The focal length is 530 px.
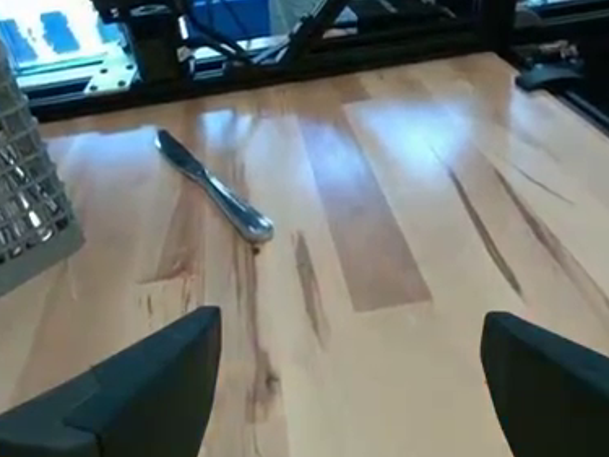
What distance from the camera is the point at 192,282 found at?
329 millimetres

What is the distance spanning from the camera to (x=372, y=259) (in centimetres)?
32.5

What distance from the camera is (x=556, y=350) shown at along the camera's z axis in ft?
0.272

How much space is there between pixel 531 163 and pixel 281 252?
201 mm

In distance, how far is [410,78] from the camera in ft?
1.840

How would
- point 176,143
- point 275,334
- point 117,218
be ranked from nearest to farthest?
1. point 275,334
2. point 117,218
3. point 176,143

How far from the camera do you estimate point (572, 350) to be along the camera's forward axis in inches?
3.28

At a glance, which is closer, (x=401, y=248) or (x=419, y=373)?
(x=419, y=373)

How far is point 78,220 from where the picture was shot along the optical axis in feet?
1.330

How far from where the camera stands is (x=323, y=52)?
0.591 metres

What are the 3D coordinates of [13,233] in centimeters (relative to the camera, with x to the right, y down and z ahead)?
(-18.6, 0.3, 33.5)

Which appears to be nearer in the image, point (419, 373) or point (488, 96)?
point (419, 373)

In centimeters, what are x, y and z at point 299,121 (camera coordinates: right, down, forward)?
(-0.5, -10.2, 50.5)

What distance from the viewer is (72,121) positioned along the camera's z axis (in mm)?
576

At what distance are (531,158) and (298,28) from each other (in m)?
0.298

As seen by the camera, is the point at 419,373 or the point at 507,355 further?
the point at 419,373

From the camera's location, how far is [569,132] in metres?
0.424

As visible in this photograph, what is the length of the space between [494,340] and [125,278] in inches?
11.23

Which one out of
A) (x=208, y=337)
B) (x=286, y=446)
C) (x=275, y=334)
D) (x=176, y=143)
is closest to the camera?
(x=208, y=337)

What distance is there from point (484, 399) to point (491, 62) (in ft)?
1.432

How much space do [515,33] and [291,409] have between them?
50.7cm

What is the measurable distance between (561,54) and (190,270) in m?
0.492

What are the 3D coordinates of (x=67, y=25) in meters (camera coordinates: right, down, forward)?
(-1.233, -1.054, 2.754)
